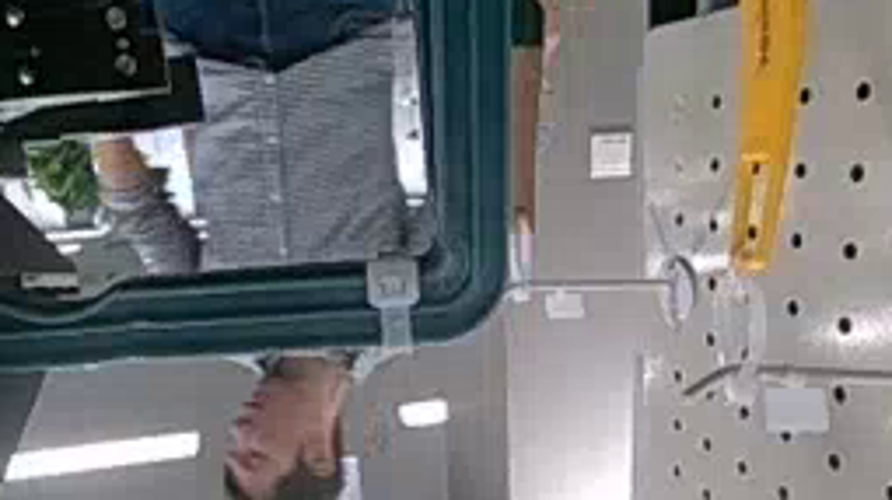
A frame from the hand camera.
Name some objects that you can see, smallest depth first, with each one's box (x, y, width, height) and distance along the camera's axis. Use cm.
1. white pegboard hook: [507, 255, 193, 74]; 40.0 cm
2. ceiling light: [399, 399, 49, 31]; 341.5 cm
3. ceiling light: [7, 434, 192, 49]; 366.2 cm

